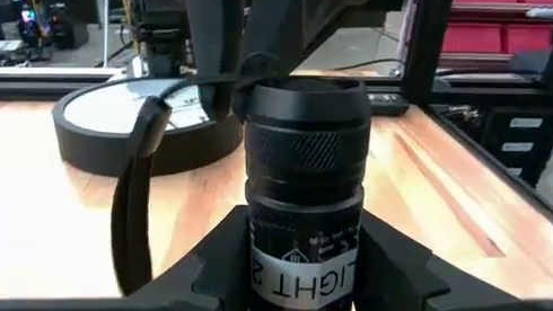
Along the camera's viewing axis, the black flashlight located at 304,195 is eight centimetres out.
The estimated depth of the point at 457,153 from the camera is forty centimetres.
Along the depth axis, the point at 52,273 lies beyond the point at 304,114 by fifteen centimetres.
The range from the camera to the point at 421,272 is seven centimetres.
The point at 319,286 sits eight centimetres from the camera.
The point at 520,86 is at a depth of fifty-seven centimetres.
Seen from the camera, the point at 292,260 lies at a depth of eight centimetres.
